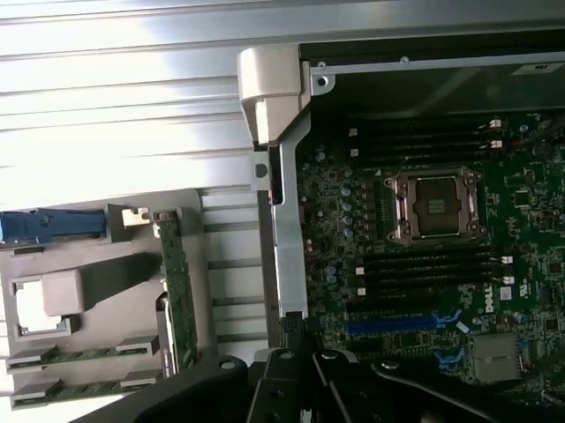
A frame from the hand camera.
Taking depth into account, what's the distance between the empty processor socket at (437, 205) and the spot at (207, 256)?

Approx. 246 millimetres

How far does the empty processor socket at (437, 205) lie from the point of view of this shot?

Approx. 355 millimetres

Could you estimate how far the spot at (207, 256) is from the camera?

Approx. 372 millimetres

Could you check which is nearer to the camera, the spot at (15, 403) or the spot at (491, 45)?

The spot at (491, 45)

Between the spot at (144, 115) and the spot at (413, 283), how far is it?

Approx. 335 millimetres

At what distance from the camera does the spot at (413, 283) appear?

Approx. 355 millimetres

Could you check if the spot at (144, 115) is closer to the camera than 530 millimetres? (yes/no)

Yes

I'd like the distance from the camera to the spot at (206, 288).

Approx. 367 millimetres

